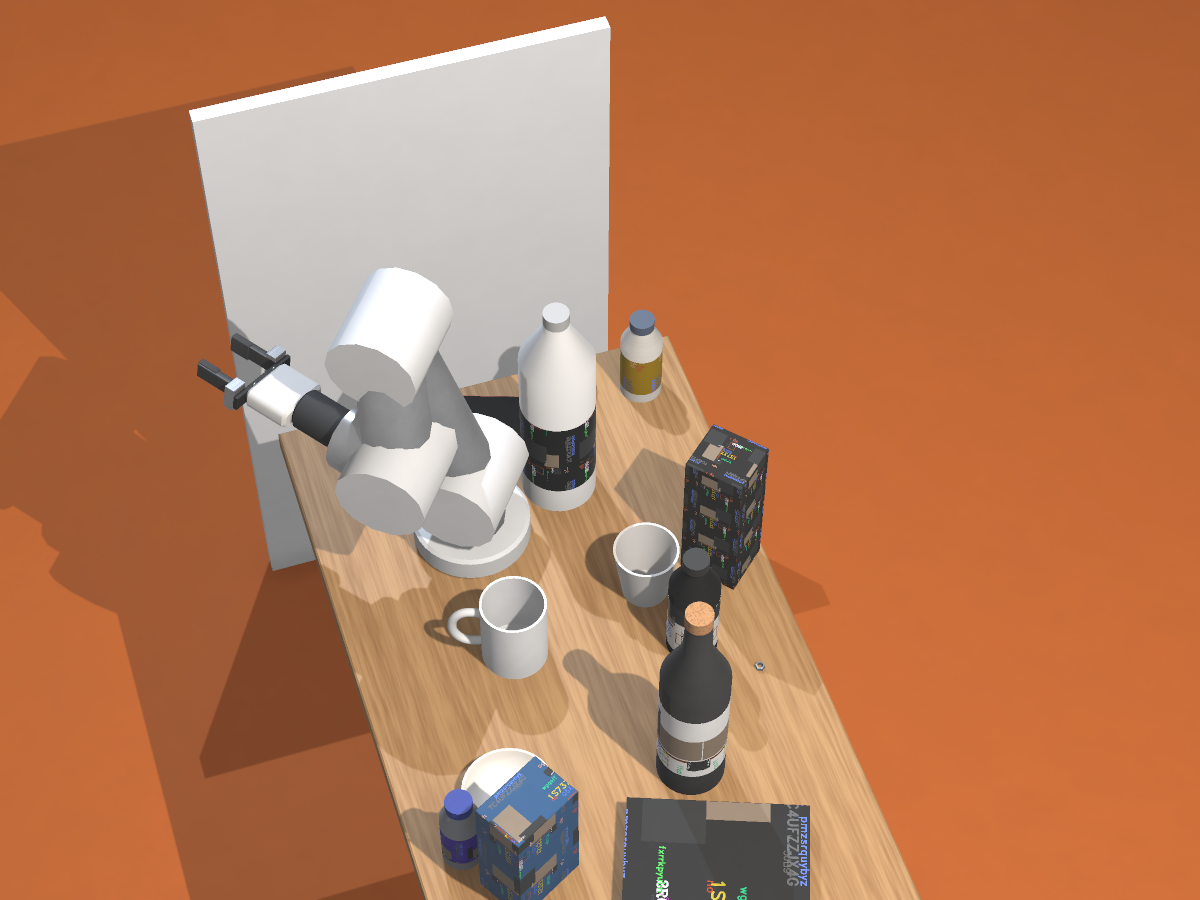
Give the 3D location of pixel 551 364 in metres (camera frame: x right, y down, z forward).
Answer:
(-0.054, -0.095, 2.780)

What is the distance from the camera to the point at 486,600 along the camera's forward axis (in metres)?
2.807

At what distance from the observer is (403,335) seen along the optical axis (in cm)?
266.5

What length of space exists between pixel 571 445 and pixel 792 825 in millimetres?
508

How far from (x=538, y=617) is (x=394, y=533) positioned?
0.196 metres

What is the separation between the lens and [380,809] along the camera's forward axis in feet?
11.411

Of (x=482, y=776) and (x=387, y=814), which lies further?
(x=387, y=814)

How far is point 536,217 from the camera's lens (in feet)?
10.821

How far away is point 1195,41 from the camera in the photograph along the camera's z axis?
4403 millimetres

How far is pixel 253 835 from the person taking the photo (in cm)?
345.3

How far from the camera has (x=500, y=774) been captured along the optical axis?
275.6 cm

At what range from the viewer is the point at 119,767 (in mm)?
3517

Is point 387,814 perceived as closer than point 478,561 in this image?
No

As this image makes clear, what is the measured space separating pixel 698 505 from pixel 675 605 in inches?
4.82

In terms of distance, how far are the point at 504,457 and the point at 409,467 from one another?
0.546 feet

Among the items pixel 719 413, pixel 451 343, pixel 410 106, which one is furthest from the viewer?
pixel 719 413

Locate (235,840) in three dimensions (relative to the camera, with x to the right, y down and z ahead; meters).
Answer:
(-0.500, 0.536, 3.448)

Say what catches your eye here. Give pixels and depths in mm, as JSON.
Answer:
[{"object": "bottle", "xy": [641, 358], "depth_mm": 3008}]
